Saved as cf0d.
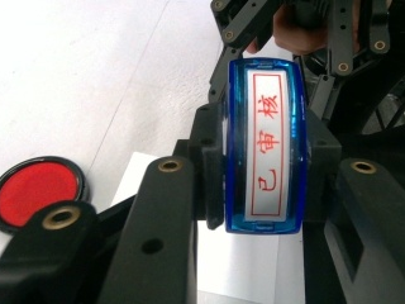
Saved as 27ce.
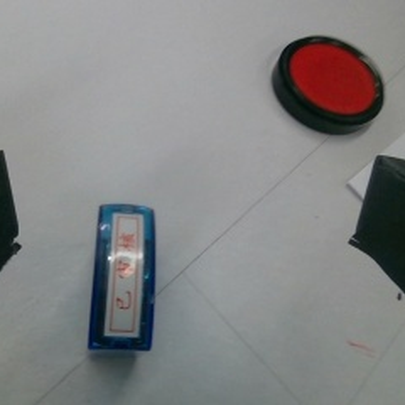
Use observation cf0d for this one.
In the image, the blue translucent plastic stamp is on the right.
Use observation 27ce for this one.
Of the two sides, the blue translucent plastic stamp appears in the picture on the left.
